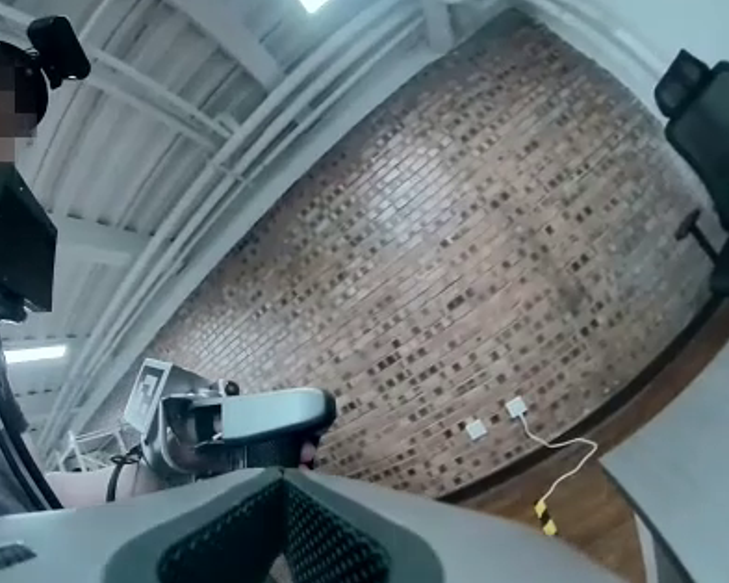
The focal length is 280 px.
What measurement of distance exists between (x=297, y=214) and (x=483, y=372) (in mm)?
1493

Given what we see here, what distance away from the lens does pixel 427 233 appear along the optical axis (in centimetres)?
165.3

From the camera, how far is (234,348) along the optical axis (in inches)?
74.21

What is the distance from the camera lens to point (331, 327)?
5.676 ft

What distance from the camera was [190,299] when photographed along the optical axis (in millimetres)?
2039

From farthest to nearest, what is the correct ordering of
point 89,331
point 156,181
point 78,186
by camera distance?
point 89,331
point 156,181
point 78,186

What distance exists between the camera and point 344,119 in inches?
71.90

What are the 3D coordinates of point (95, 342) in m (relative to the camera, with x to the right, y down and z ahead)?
(-2.432, 0.427, 1.771)

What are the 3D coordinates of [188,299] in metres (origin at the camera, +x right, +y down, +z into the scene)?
(-1.465, 0.046, 2.041)

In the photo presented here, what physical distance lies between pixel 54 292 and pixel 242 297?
175.4cm

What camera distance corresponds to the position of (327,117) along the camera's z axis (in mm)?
1850

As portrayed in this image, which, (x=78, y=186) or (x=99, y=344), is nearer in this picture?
(x=78, y=186)

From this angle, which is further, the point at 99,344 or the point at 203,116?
the point at 99,344

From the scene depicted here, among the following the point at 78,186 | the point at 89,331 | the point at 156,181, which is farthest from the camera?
the point at 89,331

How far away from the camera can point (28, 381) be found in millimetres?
1694

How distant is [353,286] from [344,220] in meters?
0.431

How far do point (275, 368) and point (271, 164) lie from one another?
4.891ft

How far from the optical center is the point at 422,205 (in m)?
1.673

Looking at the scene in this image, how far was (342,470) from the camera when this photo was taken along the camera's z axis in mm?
1604

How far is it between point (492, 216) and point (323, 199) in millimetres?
1017

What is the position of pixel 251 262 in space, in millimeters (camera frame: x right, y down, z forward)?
(-805, -223, 1913)

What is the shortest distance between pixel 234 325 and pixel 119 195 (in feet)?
4.286

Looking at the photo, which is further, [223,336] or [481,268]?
[223,336]
